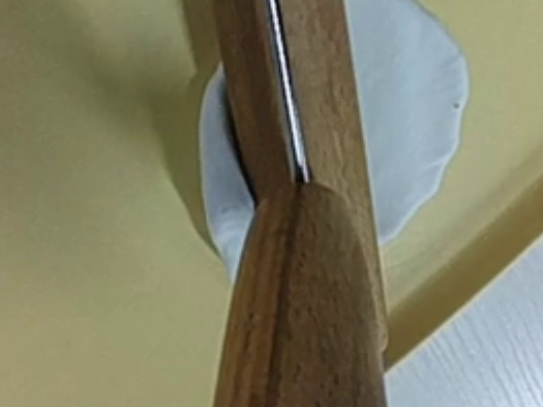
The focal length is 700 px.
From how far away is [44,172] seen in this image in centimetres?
18.1

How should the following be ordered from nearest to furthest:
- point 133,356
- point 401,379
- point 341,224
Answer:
point 341,224, point 133,356, point 401,379

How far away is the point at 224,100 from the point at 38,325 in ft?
0.296

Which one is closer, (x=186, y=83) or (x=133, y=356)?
(x=186, y=83)

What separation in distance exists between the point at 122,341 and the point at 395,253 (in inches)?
3.38

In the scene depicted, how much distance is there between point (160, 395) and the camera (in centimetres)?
21.2

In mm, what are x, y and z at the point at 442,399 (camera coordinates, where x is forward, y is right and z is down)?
(243, 60, 72)

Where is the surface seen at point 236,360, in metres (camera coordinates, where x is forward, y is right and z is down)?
(0.096, -0.005, 0.022)

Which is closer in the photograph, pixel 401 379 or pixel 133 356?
pixel 133 356

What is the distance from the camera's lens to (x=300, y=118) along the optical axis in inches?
5.47

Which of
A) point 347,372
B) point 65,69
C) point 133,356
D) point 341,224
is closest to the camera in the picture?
point 347,372

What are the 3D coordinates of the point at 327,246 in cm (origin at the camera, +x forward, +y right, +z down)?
(11.8, 0.9, 0.7)

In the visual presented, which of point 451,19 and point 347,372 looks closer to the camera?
point 347,372

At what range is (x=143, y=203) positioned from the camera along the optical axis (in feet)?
0.623

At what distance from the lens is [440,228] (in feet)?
0.705

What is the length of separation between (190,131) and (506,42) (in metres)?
0.097

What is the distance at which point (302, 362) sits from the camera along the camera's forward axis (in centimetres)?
9.1

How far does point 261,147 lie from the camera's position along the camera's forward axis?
0.478ft

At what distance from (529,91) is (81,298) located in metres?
0.148

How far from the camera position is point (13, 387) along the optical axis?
20.1 centimetres

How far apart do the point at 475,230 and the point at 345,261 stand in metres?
0.114

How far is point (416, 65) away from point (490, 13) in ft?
0.115

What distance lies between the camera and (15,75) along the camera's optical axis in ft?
0.559
